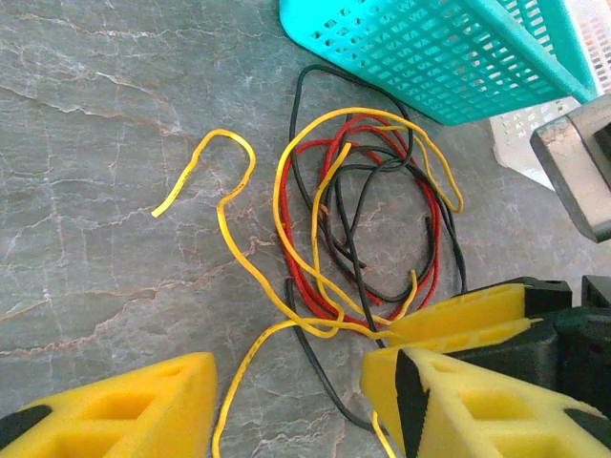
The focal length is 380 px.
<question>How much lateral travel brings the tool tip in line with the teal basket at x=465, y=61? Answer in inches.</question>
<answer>Just about 4in right.</answer>
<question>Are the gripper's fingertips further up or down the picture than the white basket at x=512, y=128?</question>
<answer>The gripper's fingertips are further down in the picture.</answer>
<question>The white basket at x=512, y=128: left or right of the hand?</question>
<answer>The answer is right.</answer>
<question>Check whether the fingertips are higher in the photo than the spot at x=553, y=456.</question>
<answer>Yes.</answer>
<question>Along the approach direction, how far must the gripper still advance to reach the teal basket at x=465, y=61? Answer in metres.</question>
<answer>0.20m forward.</answer>
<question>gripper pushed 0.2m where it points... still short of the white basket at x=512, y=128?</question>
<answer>yes</answer>
